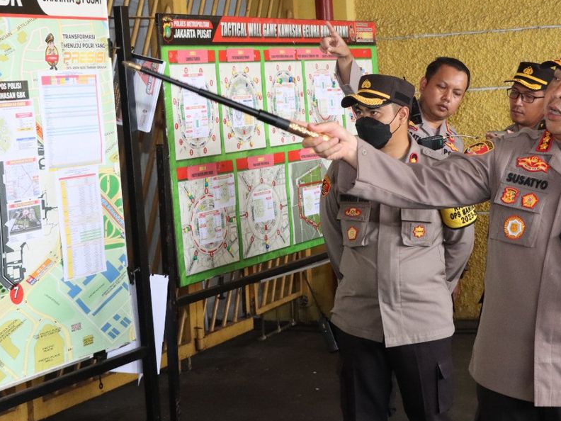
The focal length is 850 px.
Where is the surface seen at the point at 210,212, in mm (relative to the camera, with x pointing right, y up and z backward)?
(-343, -8, -4233)

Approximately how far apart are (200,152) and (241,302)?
1.62 m

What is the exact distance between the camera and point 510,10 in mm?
5581

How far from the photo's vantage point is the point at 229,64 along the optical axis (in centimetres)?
436

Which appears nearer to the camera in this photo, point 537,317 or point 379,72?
point 537,317

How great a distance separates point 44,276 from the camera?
3.02 m

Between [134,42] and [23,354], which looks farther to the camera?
[134,42]

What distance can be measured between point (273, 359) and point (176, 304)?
1.46 metres

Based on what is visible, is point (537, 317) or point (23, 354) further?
point (23, 354)

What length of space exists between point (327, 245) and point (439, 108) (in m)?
1.24

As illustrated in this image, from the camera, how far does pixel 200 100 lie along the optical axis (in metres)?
4.17

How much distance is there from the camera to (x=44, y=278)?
3.03m

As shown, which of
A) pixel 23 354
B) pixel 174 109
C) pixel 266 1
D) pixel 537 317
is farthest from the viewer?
pixel 266 1

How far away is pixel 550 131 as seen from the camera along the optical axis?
2.17 metres

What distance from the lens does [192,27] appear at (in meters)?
4.10

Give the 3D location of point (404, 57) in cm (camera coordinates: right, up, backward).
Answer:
(87, 107, -593)

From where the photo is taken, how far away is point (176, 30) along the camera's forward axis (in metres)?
4.01

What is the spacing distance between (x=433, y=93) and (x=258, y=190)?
1.05 meters

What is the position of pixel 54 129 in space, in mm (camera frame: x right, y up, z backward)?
(-788, 284, -3027)

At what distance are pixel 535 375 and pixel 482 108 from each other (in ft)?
12.6

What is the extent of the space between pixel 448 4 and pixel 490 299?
3.87 m

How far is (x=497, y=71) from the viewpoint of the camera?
18.5 ft

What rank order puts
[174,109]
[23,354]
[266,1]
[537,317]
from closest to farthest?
[537,317]
[23,354]
[174,109]
[266,1]
